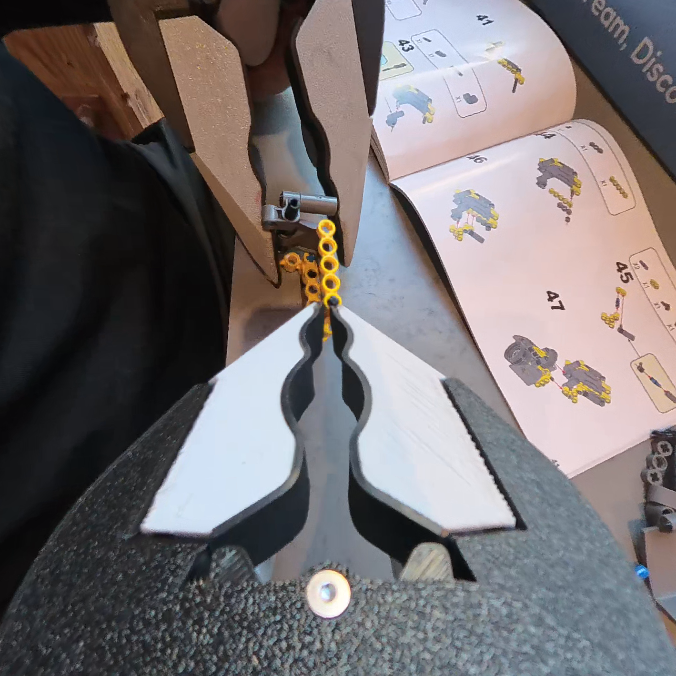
depth from camera for the dark blue box seen at 641,64
(Unit: inches)
Answer: 9 in
is the assembly seen at 300,207 more distant from the lens than the spot at pixel 287,480
Answer: yes
camera to the yellow beam seen at 327,267 distance pls
(Unit: inches)
Answer: 6 in
How distant is the assembly seen at 300,207 from the spot at pixel 541,336? (Unit: inches)
Answer: 6 in
Can you measure the dark blue box seen at 641,64 to the yellow beam seen at 327,267? (Unit: inches)
Answer: 9 in
how far is it the spot at pixel 546,209 to the spot at pixel 460,58
(Unit: inches)
Answer: 4 in
